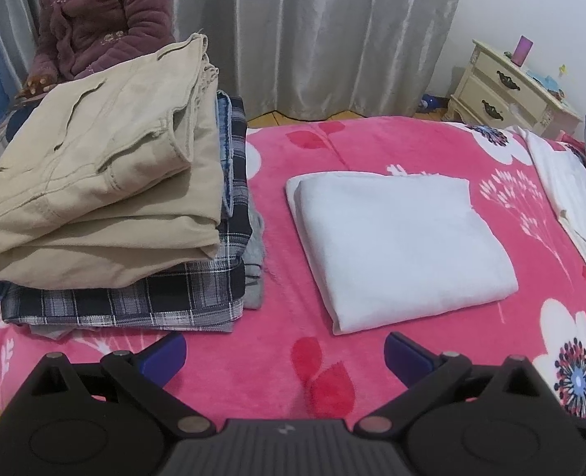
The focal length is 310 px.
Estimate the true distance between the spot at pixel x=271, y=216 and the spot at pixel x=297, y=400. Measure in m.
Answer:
0.174 m or so.
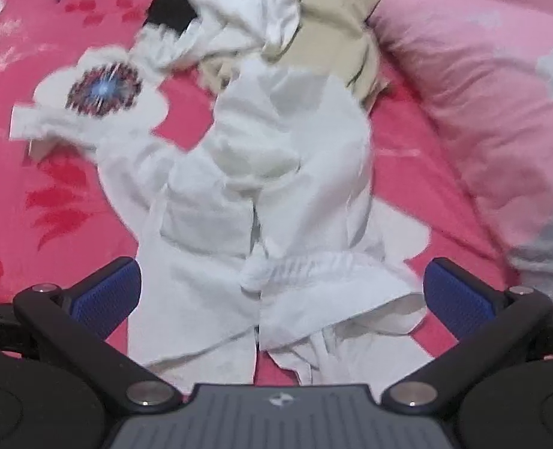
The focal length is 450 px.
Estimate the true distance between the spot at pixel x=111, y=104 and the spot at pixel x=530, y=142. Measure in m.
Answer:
0.534 m or so.
